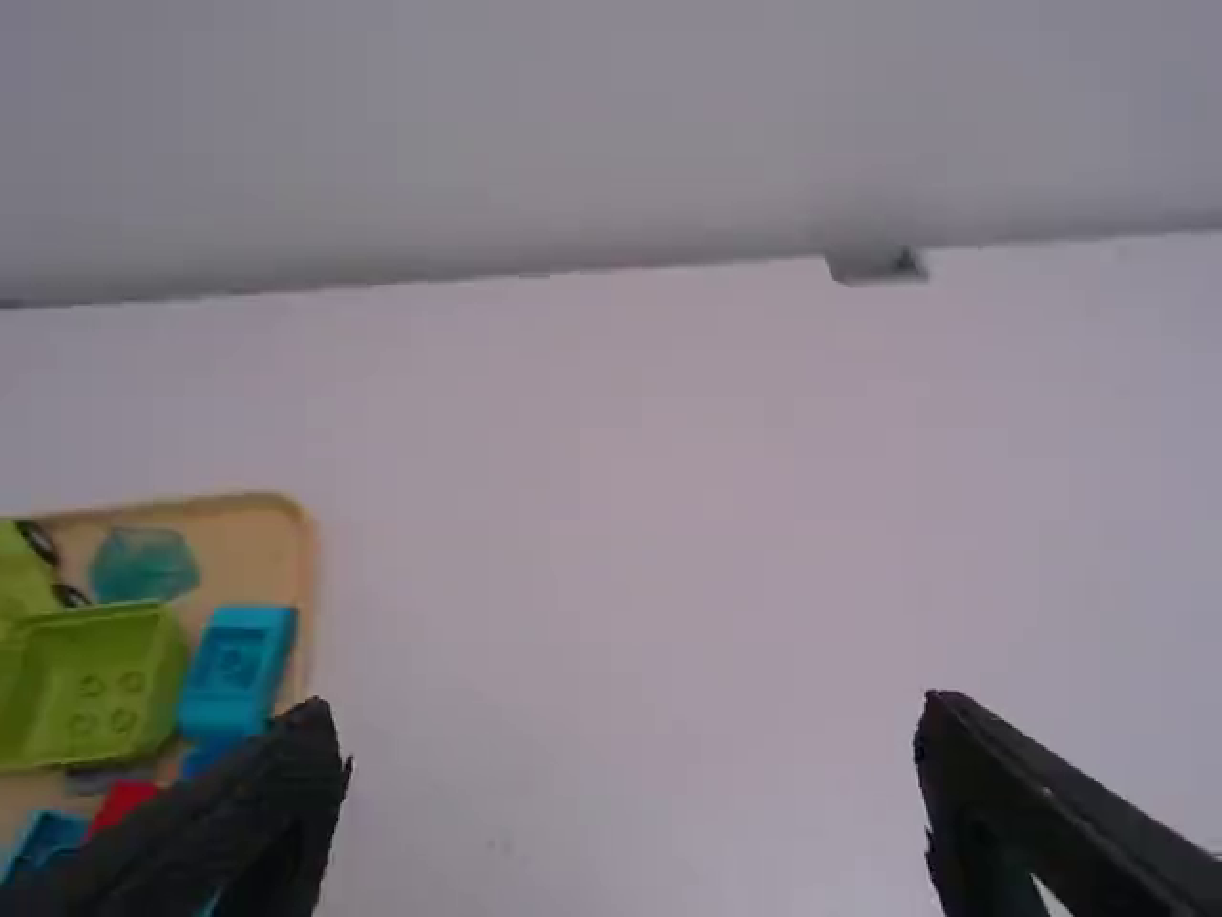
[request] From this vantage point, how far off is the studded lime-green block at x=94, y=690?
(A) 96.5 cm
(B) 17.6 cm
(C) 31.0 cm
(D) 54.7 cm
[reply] C
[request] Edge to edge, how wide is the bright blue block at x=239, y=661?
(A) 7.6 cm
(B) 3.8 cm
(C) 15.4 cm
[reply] B
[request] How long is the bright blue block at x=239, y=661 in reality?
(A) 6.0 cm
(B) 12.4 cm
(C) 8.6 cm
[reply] A
